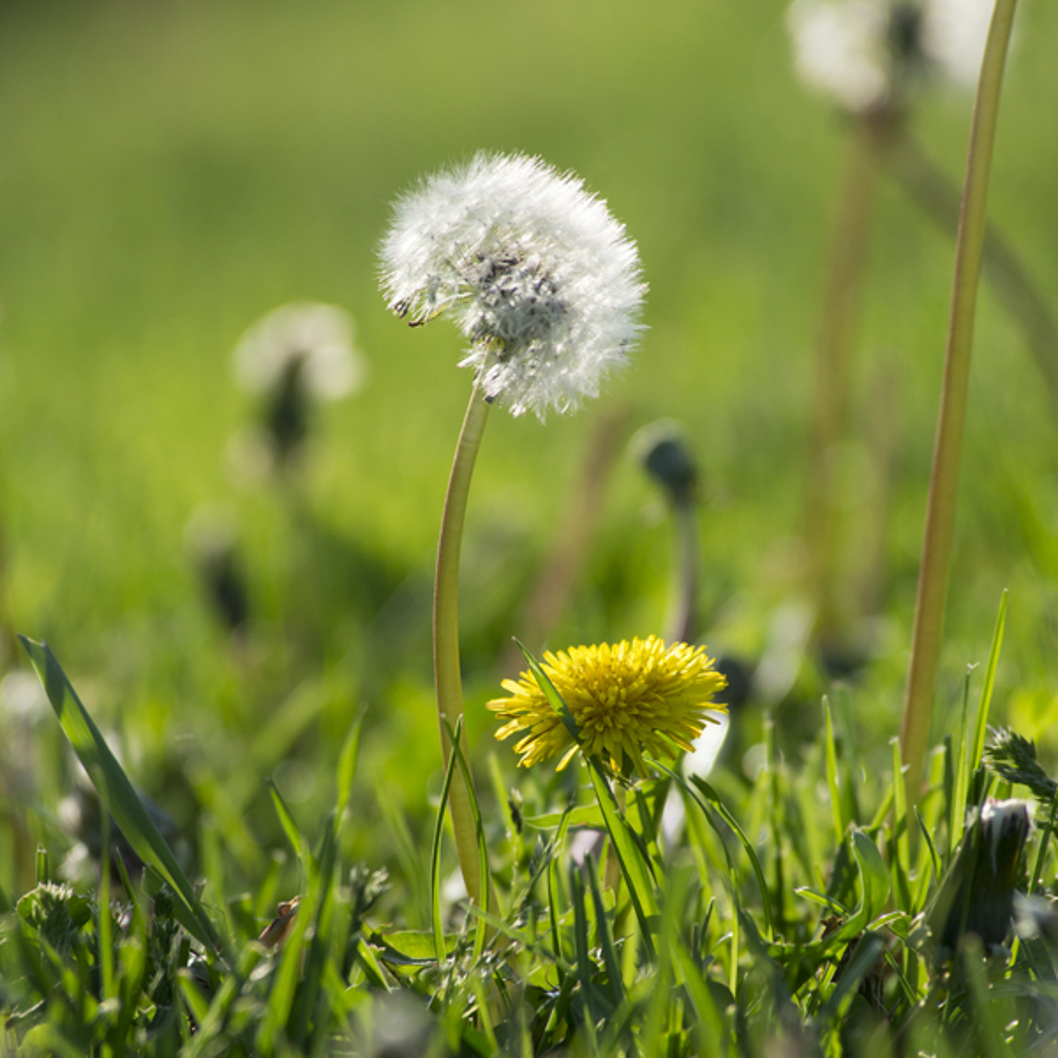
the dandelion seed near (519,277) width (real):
37 millimeters
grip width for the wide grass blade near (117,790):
5 millimeters
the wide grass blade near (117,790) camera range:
242 millimeters
